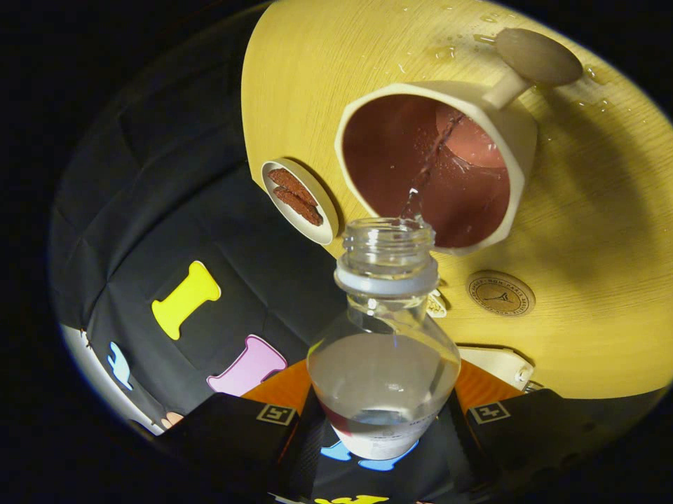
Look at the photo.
the tilted bottle at pixel column 385, row 364 distance from viewpoint - 0.074 m.
farther from viewpoint the spot at column 266, row 264 vs the spot at column 359, row 275 - The spot at column 266, row 264.
the spot at column 285, row 308 distance from viewpoint - 0.636 m.
est. distance the spot at column 266, row 264 to the tilted bottle at pixel column 385, row 364 - 0.649 m.
closer to camera (the spot at column 304, row 337 vs the spot at column 566, row 192) - The spot at column 566, row 192.
closest to lens, the spot at column 491, row 386 or the spot at column 301, row 191 - The spot at column 491, row 386.
